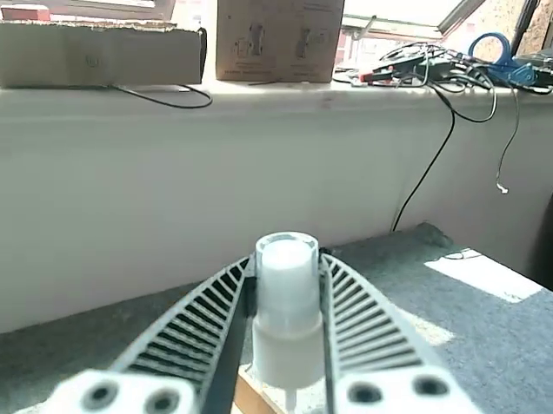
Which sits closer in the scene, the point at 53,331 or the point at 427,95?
the point at 53,331

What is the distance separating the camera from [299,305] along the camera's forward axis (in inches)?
4.95

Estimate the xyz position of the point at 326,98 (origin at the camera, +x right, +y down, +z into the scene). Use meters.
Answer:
(0.066, -0.143, 0.518)

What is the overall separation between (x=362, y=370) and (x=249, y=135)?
1.474 ft

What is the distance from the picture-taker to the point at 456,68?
27.13 inches

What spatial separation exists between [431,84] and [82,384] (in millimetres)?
664

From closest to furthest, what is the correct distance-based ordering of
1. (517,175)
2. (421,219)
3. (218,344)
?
(218,344) < (421,219) < (517,175)

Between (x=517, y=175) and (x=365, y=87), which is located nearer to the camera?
(x=365, y=87)

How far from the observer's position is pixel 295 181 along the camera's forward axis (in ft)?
1.907

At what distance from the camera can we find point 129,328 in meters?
0.466

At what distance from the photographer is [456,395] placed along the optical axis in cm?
7.2

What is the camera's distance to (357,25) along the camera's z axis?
1041 millimetres

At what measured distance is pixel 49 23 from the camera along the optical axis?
32.6 cm

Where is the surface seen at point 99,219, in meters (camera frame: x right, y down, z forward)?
(-0.202, 0.014, 0.451)

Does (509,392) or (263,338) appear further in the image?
(509,392)

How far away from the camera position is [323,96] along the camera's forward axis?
20.27 inches

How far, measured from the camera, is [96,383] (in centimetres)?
7.6

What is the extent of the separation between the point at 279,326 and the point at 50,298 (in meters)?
0.424

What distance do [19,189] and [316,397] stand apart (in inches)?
14.19

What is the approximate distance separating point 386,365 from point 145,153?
41.5 cm

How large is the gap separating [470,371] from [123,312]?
41.3cm

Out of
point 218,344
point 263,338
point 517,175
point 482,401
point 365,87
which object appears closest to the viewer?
point 218,344

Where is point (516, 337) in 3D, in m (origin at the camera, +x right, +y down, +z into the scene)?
(0.302, 0.164, 0.496)
